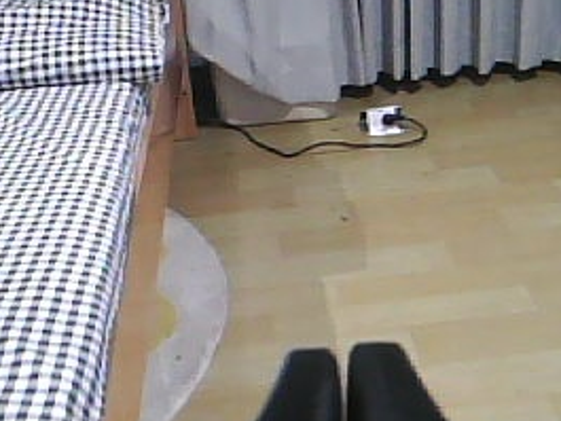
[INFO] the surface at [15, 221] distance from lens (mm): 1277
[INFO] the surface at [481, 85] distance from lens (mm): 3027
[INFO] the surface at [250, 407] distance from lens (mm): 1700
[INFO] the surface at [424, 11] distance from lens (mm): 2914
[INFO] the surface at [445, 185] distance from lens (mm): 2422
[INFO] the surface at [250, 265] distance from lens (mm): 2134
